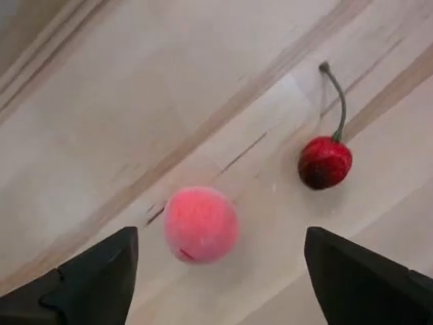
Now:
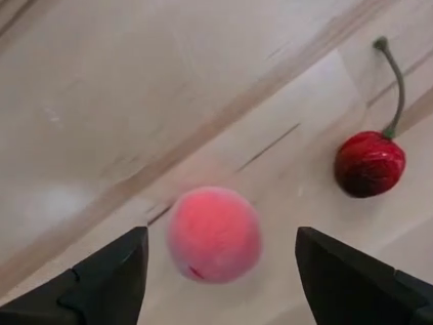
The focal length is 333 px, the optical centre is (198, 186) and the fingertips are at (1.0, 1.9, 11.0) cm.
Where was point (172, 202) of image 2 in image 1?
[166, 201]
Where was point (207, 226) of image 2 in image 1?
[195, 218]
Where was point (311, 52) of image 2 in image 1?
[270, 77]
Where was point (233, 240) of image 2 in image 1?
[215, 230]
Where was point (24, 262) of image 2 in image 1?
[47, 258]
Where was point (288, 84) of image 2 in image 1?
[252, 103]
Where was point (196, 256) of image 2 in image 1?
[186, 243]
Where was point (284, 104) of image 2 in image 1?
[251, 118]
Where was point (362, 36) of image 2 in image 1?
[310, 61]
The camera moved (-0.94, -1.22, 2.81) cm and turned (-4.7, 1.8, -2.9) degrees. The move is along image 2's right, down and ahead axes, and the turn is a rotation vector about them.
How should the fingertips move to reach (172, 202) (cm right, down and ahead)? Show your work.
Same point in image 1: (166, 201)
Lens distortion: small
With the camera's turn undone = (166, 201) rotated by (4.7, -1.8, 2.9) degrees = (155, 172)
Shift in y = 172 − 202 = -30 px
Pixels from centre = 172 − 186 = -14 px
Depth = (focal length × move down − pixels from centre × move ahead) / shift = (333 × (-1.22) − (-14) × 2.81) / (-30) = (-406.26 − (-39.34)) / (-30) = -366.92 / (-30) = 12.2 cm
Right of the camera = (x − centre x) × depth / focal length = (172 − 198) × 12.2 / 333 = -1.0 cm
Down from the camera = (y − centre y) × depth / focal length = (202 − 186) × 12.2 / 333 = 0.6 cm
Offset = (right, down, depth) − fingertips = (-1.0, 0.6, 12.2) − (1.0, 1.9, 11.0) = (-2.0, -1.3, 1.2) cm
Would closing now pinch that exact spot? no
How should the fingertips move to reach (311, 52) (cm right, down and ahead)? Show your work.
Same point in image 1: (270, 77)
Lens distortion: small
With the camera's turn undone = (270, 77) rotated by (4.7, -1.8, 2.9) degrees = (267, 50)
Shift in x = 267 − 311 = -44 px
Pixels from centre = 267 − 198 = 69 px
Depth = (focal length × move right − pixels from centre × move ahead) / shift = (333 × (-0.94) − 69 × 2.81) / (-44) = (-313.02 − 193.89) / (-44) = -506.91 / (-44) = 11.5 cm
Right of the camera = (x − centre x) × depth / focal length = (311 − 198) × 11.5 / 333 = 3.9 cm
Down from the camera = (y − centre y) × depth / focal length = (52 − 186) × 11.5 / 333 = -4.6 cm
Offset = (right, down, depth) − fingertips = (3.9, -4.6, 11.5) − (1.0, 1.9, 11.0) = (2.9, -6.5, 0.5) cm
Would closing now pinch that exact spot? no
